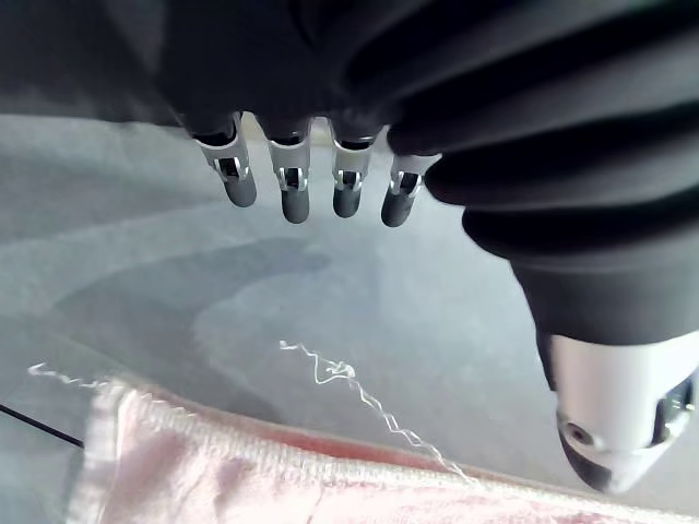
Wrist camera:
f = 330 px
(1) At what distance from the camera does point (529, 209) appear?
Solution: 57 millimetres
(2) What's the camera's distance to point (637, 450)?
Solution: 75 millimetres
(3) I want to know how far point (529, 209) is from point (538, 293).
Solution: 18 millimetres
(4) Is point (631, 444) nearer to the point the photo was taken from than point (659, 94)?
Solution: no
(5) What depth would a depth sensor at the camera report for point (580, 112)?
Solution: 39 millimetres
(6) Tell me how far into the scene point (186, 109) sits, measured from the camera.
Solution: 70 millimetres
